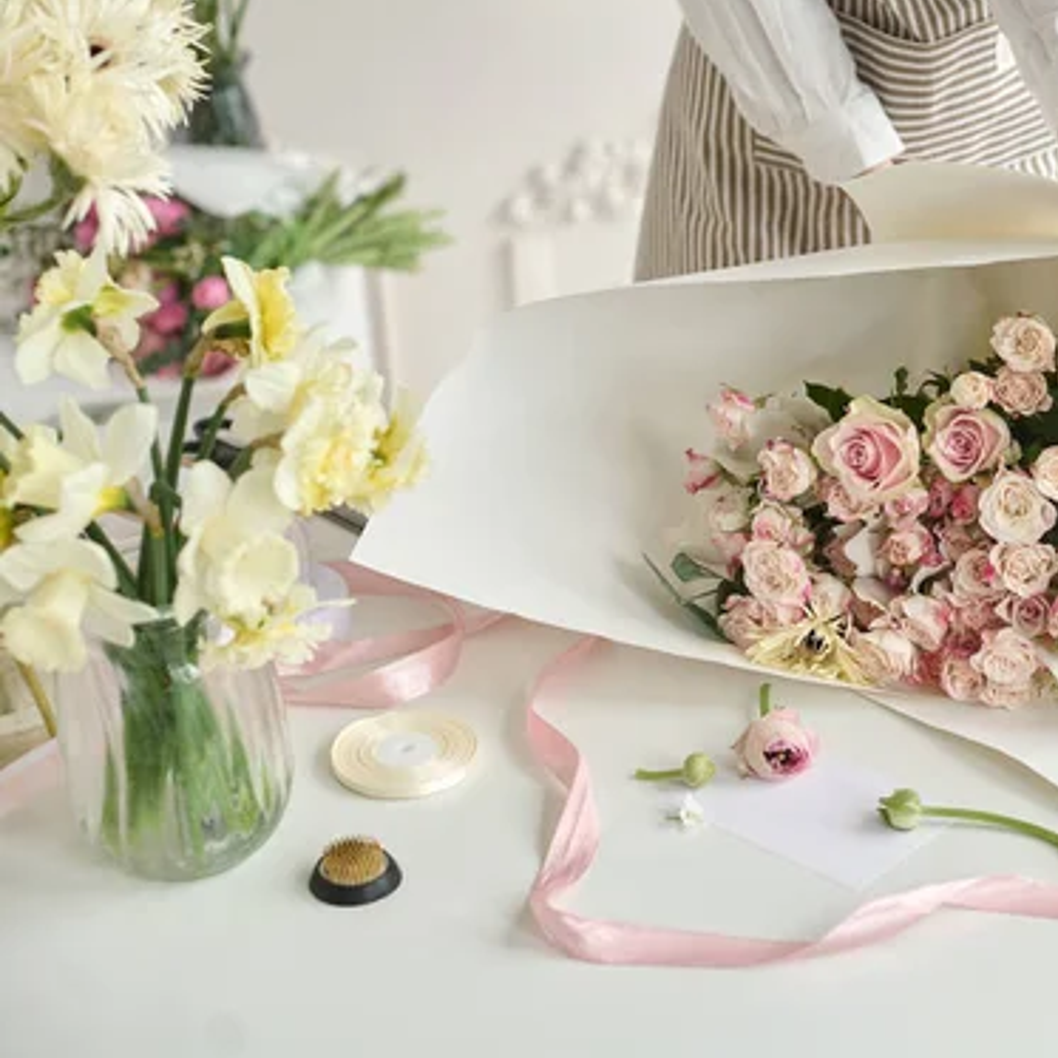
> What size is the ribbon spool along its longest edge, in metres?
0.08 m
> Please tell me the depth of the bouquet of flowers at pixel (x=1005, y=537) as seen from the camera. I need it in metres.
1.45 m
> Looking at this photo, what's the depth of the glass vase at pixel (x=174, y=755), in metres?
1.29 m
> Edge to edge, how wide is the glass vase at pixel (x=174, y=755), in metres?
0.12 m
